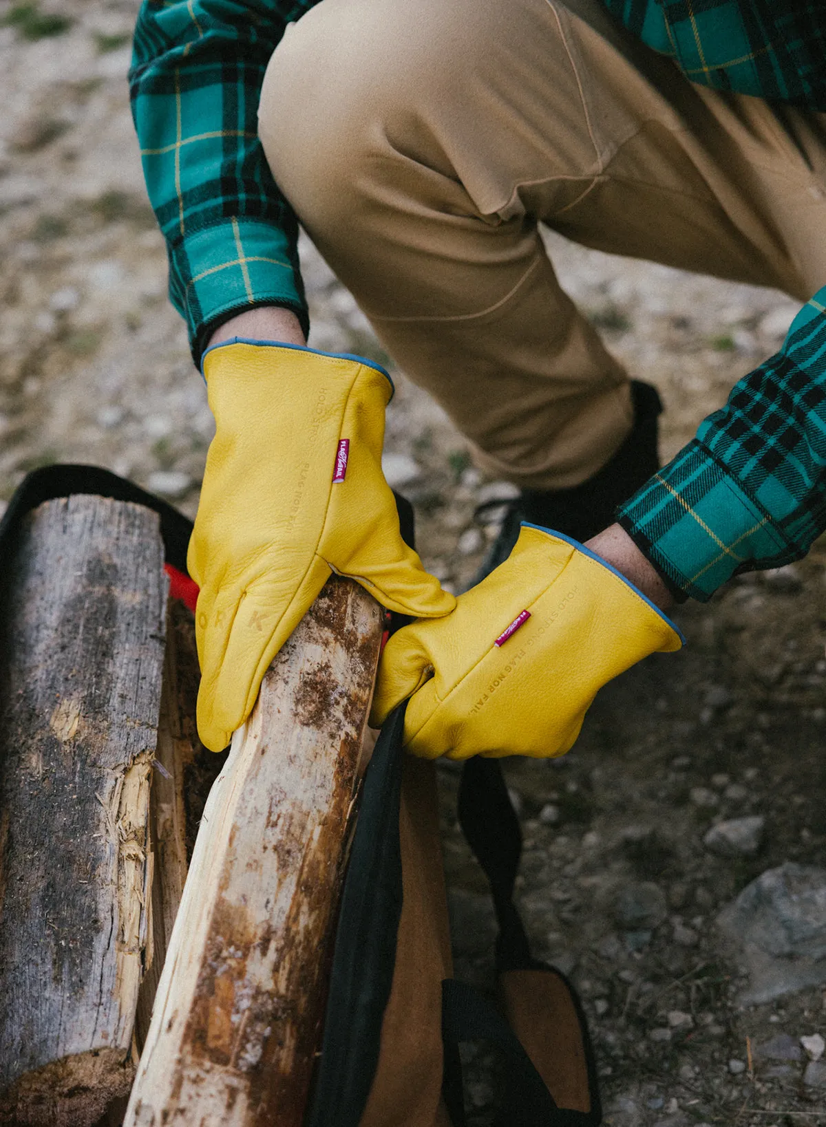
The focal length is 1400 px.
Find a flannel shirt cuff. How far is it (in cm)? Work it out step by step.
Location: (701, 524)
Edge pixels: (642, 488), (771, 565)
Span in the image = √((771 - 642)² + (565 - 488)²) = 150 px
Physical span ≈ 8.5 cm
Distance from the camera = focal length × physical span / span in the image = 1400 × 8.5 / 150 = 79.3 cm
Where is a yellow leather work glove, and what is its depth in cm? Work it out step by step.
Location: (288, 513)
Edge pixels: (224, 746), (319, 354)
Span in the image = √((319 - 224)² + (746 - 354)²) = 403 px
Physical span ≈ 23.1 cm
Distance from the camera = focal length × physical span / span in the image = 1400 × 23.1 / 403 = 80.2 cm
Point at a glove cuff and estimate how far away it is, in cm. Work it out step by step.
Location: (298, 348)
Edge pixels: (205, 348), (385, 369)
Span in the image = √((385 - 205)² + (369 - 348)²) = 181 px
Physical span ≈ 10.6 cm
Distance from the camera = focal length × physical span / span in the image = 1400 × 10.6 / 181 = 82.0 cm
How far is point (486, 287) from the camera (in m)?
0.925
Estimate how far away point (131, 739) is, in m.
0.811
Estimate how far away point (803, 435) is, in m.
0.776
